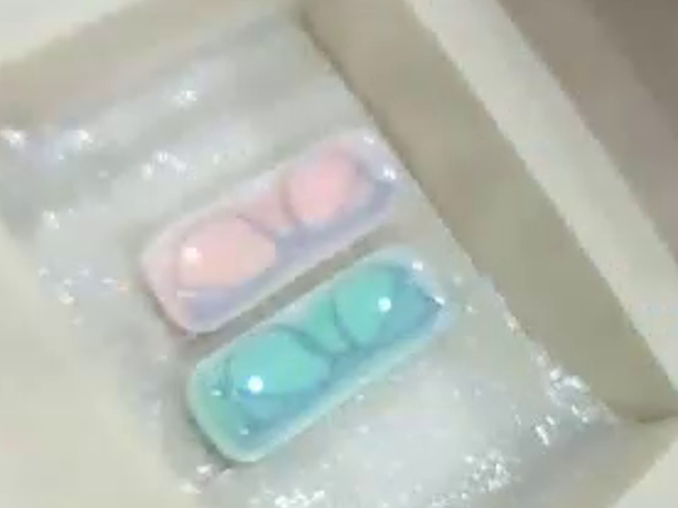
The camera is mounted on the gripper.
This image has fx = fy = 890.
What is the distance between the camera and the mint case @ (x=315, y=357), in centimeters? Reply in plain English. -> Seen from the camera, the mint case @ (x=315, y=357) lies at a depth of 47.4 centimeters.
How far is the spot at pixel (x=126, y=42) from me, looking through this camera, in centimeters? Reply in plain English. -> The spot at pixel (x=126, y=42) is at a depth of 48.9 centimeters.
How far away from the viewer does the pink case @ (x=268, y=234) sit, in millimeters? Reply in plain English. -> The estimated depth of the pink case @ (x=268, y=234) from the camera is 530 millimeters.
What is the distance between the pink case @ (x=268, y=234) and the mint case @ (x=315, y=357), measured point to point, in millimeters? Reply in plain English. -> The distance from the pink case @ (x=268, y=234) to the mint case @ (x=315, y=357) is 91 millimeters.
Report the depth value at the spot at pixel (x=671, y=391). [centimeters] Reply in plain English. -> The distance between the lens and the spot at pixel (x=671, y=391) is 49.7 centimeters.
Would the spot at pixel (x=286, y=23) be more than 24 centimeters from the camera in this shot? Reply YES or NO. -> YES.
